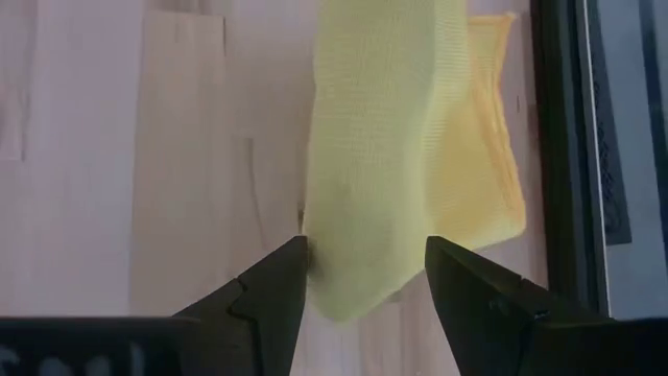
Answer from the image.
<question>Depth reading at the surface at x=214, y=185? Measure in meters.</question>
<answer>About 0.164 m from the camera.</answer>
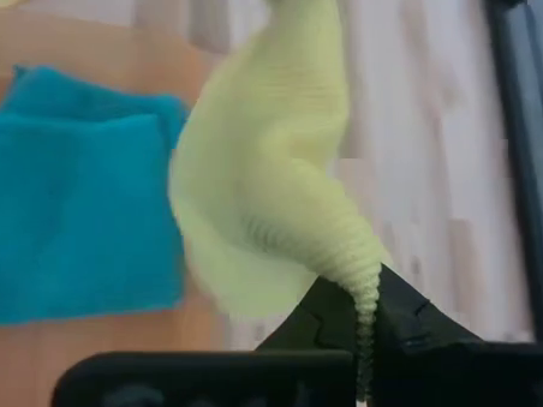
<question>Depth reading at the surface at x=403, y=100? Measure in meters.</question>
<answer>About 0.393 m from the camera.</answer>
